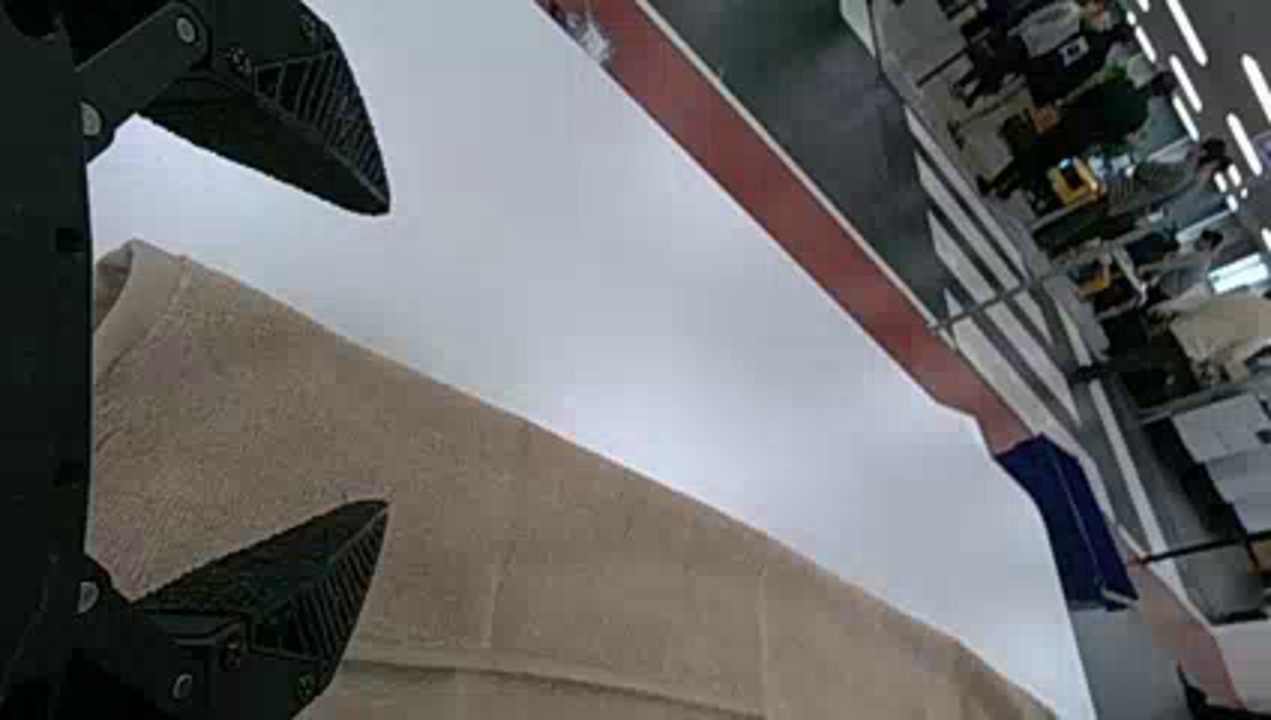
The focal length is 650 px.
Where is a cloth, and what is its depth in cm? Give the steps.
Location: (1221, 331)
Edges: (1209, 361), (1237, 295)
Apparent size = sqrt((1237 - 1209)^2 + (361 - 295)^2) = 72 px
Actual size ≈ 70.5 cm
Distance = focal length * actual size / apparent size = 650 * 70.5 / 72 = 636.5 cm
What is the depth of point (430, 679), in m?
0.27
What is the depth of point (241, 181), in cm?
31.2
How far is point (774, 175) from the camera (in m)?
3.04
